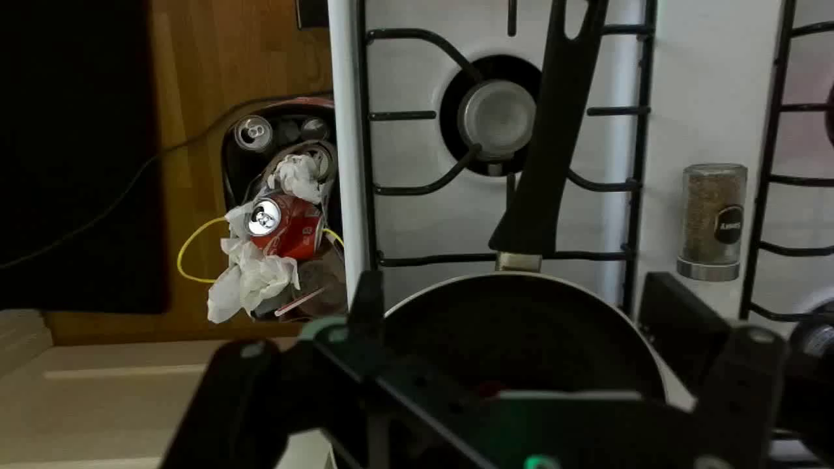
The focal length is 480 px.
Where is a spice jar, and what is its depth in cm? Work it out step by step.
Pixel: (714, 217)
Edges: (708, 281), (715, 162)
Apparent size = √((715 - 708)² + (281 - 162)²) = 119 px
True size ≈ 9.4 cm
Distance from the camera = focal length · true size / apparent size = 480 · 9.4 / 119 = 37.9 cm
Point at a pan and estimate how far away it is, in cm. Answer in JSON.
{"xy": [521, 326], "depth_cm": 38.6}
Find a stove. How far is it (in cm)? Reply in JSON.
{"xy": [713, 97], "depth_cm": 38.4}
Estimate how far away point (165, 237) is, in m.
1.421
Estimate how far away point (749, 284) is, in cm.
42.4
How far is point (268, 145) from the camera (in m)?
0.796
